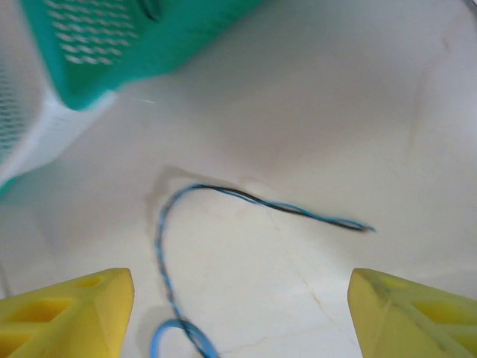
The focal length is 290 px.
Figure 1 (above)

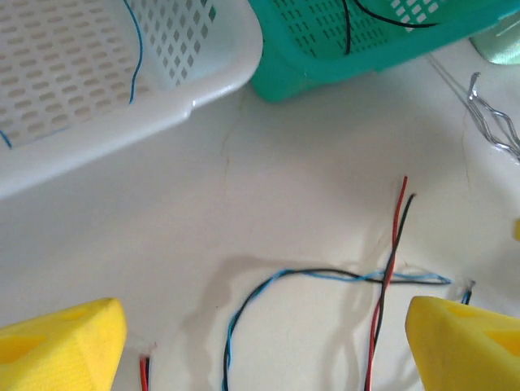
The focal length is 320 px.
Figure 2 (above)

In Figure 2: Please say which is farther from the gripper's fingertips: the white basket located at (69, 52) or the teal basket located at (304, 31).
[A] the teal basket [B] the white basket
[A]
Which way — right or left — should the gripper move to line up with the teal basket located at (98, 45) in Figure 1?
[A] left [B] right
[A]
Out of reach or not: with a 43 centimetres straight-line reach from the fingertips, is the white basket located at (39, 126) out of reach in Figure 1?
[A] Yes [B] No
[B]
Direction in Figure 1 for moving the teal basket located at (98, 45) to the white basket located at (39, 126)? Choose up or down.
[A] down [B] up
[A]
